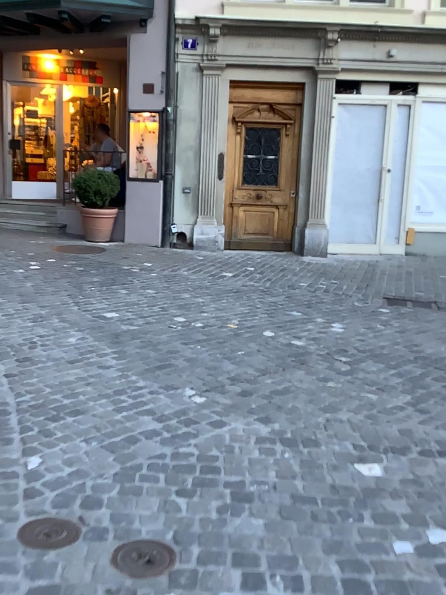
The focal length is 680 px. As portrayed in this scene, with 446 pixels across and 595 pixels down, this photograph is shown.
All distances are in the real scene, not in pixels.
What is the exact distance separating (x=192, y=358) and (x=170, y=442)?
1304mm

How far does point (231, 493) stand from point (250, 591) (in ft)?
1.91

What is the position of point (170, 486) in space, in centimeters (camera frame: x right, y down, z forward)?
(-20, 71, 259)

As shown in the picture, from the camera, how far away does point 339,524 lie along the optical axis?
2.40 metres

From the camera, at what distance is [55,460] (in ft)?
8.99

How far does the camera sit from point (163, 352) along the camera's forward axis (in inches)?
172

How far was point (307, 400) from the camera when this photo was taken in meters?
3.63

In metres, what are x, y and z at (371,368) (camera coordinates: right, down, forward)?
(0.91, 0.44, 4.26)

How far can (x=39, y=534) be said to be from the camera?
221 centimetres

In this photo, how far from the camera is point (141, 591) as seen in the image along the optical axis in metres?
1.97

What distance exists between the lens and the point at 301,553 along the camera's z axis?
2209 millimetres

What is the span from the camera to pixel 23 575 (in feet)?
6.57

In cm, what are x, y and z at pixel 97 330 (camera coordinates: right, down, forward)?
(-90, 24, 482)

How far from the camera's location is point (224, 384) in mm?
3808
